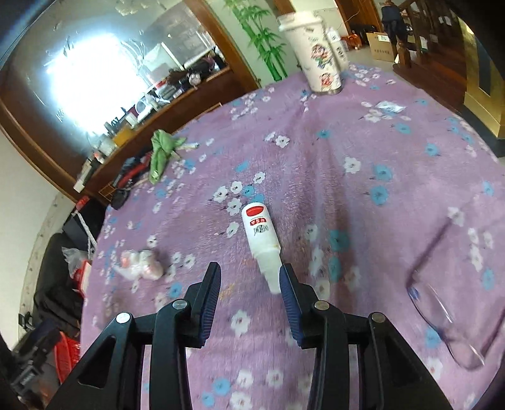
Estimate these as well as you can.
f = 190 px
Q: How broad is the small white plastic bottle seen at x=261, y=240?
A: 3.0 cm.
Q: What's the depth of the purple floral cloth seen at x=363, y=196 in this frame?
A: 17.6 cm.
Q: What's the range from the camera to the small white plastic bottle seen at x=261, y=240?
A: 18.8 cm.
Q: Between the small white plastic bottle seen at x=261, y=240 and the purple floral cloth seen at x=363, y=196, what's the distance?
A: 11.6 cm.
